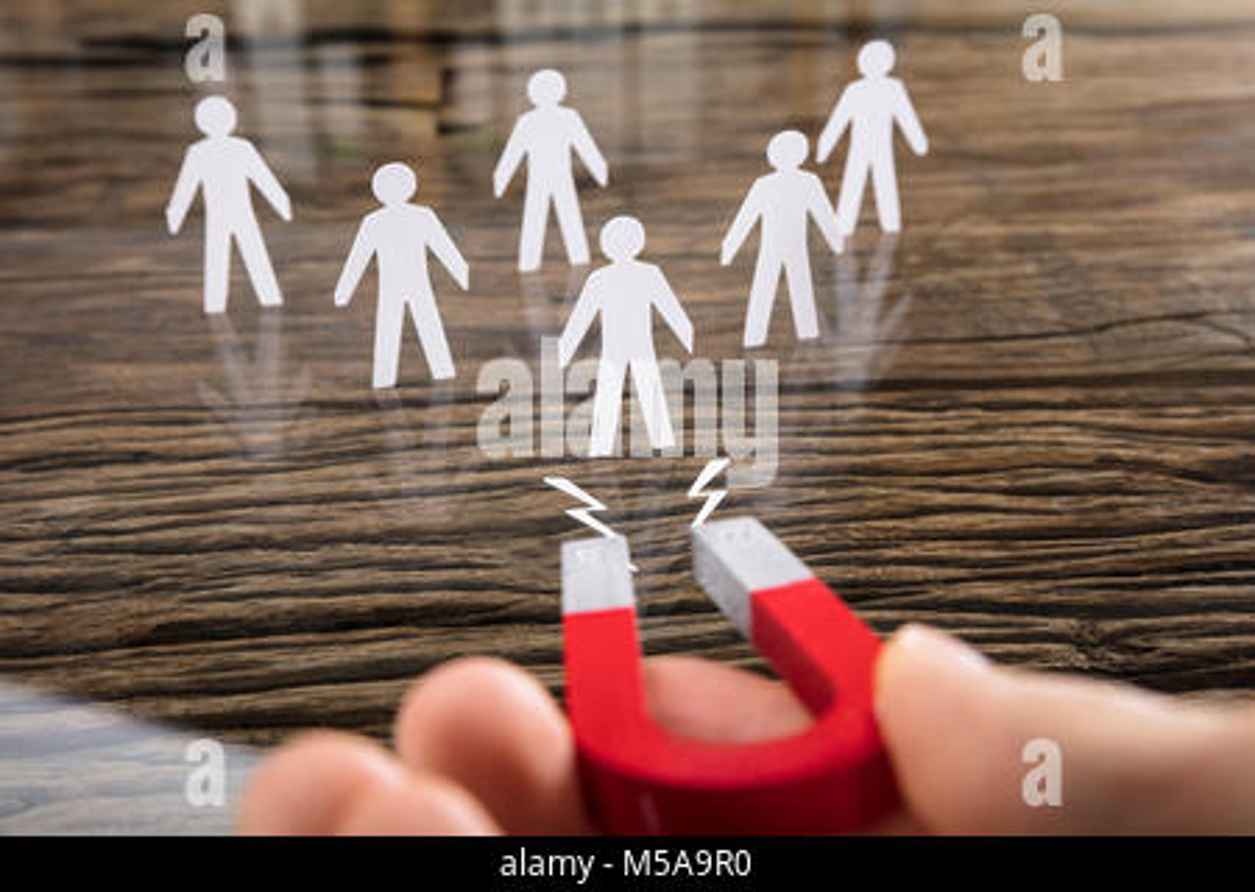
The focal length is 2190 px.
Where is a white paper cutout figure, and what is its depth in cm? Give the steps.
Pixel: (626, 335)
Opposite edges: (612, 452), (623, 218)
Size in pixels = sqrt((623 - 612)**2 + (452 - 218)**2) = 234 px
Real size ~ 3.9 cm
Distance from the camera = focal length * real size / size in pixels = 2190 * 3.9 / 234 = 36.5 cm
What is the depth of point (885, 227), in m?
0.440
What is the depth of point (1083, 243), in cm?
42.5
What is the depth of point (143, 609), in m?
0.303
